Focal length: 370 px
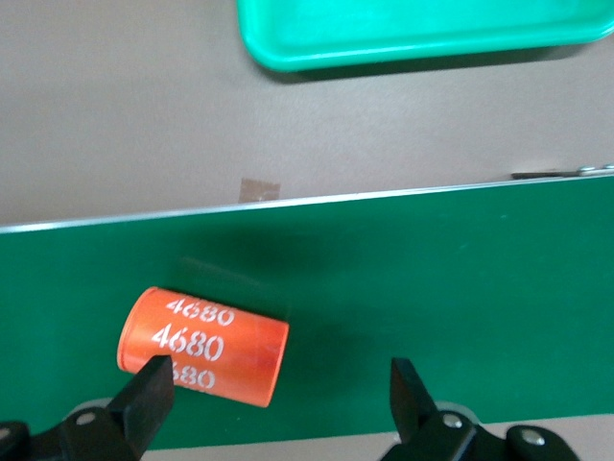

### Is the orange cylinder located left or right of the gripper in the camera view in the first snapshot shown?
Left

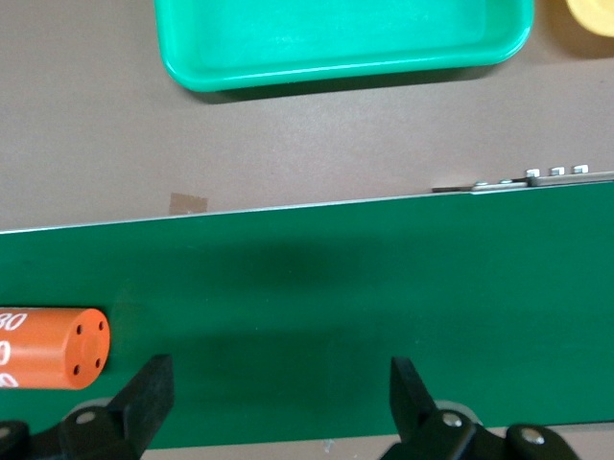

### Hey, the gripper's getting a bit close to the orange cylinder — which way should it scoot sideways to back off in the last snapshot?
Right

